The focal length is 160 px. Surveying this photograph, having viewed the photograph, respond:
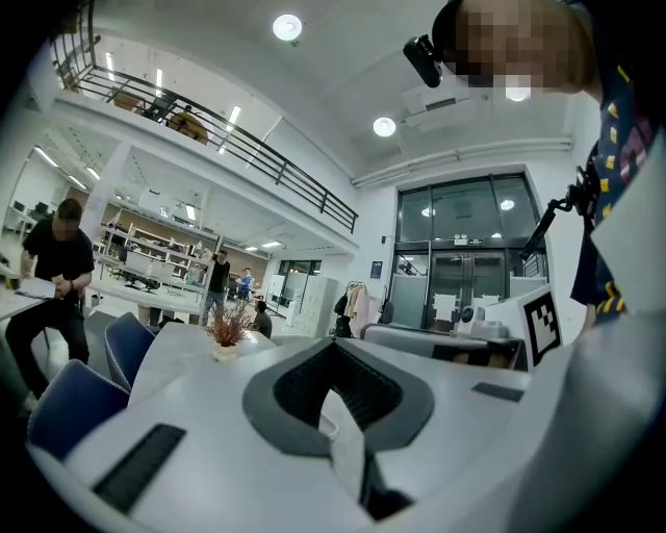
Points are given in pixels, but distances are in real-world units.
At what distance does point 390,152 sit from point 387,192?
3.834 feet

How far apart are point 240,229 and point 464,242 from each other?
19.716 ft

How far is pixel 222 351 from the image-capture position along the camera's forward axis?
1.709 feet

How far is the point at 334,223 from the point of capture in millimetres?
3699

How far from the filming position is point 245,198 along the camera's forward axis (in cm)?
230.7

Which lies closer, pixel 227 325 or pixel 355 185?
pixel 227 325

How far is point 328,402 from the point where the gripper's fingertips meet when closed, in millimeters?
564

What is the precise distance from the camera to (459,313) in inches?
102.02

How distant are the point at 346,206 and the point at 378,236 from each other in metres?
1.244

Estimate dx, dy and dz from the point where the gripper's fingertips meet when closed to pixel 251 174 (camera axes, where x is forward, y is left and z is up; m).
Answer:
(2.112, 1.359, 1.575)

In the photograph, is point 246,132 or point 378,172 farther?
point 378,172

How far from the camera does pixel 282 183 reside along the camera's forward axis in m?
2.931

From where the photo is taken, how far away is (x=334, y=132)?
341.2cm

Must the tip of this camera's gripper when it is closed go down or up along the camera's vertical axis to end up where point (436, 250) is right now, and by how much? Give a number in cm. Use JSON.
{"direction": "up", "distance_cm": 41.0}

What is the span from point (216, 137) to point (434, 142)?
16.393 ft

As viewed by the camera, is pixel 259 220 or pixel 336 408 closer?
pixel 336 408

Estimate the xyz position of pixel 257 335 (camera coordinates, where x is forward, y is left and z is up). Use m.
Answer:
(0.964, 0.515, -0.479)

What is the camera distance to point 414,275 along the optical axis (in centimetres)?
348.7

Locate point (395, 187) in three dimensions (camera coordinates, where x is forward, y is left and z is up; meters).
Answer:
(4.054, -1.807, 2.237)

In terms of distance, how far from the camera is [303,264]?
19.652ft

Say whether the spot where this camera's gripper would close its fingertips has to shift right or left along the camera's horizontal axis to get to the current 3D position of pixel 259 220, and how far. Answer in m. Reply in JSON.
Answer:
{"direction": "left", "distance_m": 1.844}

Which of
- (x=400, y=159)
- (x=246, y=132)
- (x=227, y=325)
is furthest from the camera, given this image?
(x=400, y=159)

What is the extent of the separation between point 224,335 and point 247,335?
43.3 cm

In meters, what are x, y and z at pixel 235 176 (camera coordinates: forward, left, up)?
(2.107, 1.573, 1.452)

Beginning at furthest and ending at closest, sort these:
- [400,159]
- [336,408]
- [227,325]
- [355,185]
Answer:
1. [355,185]
2. [400,159]
3. [227,325]
4. [336,408]

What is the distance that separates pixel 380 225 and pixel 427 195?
5.115 ft

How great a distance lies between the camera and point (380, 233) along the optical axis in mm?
4027
